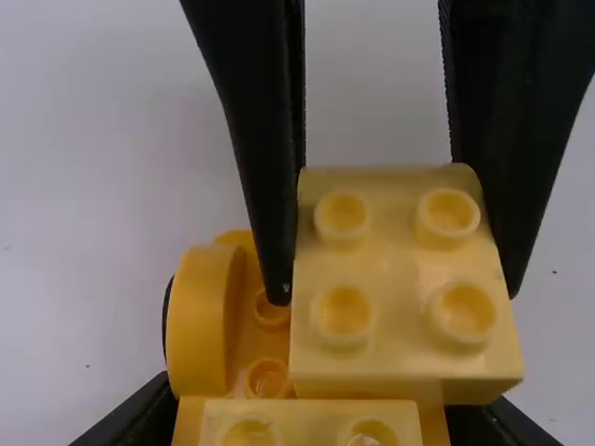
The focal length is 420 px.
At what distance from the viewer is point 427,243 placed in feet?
0.217

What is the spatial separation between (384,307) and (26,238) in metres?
0.123

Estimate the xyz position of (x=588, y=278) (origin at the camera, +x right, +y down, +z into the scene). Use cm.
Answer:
(8.3, 1.6, 11.5)

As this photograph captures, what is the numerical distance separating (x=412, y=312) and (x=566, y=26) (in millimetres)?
42

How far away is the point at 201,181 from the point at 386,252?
0.308 feet

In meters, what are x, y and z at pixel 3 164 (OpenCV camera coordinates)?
(-0.107, -0.021, 0.156)

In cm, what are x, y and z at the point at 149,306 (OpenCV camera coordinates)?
(-4.2, 2.4, 11.8)

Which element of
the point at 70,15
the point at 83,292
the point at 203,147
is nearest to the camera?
the point at 83,292

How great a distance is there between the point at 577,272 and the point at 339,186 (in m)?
0.086

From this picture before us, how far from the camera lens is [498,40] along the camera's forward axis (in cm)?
8.6

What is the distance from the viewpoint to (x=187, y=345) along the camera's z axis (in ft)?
0.253

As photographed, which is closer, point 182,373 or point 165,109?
point 182,373

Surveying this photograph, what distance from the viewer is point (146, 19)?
21.4cm

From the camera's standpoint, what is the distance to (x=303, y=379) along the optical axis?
60 millimetres

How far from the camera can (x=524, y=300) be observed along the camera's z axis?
0.113 m

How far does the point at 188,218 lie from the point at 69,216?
0.040 metres

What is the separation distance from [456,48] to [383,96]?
0.081 metres

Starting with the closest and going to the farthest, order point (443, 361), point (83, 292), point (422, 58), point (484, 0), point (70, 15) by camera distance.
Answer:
point (443, 361)
point (484, 0)
point (83, 292)
point (422, 58)
point (70, 15)

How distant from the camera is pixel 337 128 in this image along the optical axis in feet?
0.520

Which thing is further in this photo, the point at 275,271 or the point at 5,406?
the point at 5,406

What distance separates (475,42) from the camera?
87 mm

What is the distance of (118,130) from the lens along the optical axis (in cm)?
16.4

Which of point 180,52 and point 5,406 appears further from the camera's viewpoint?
point 180,52
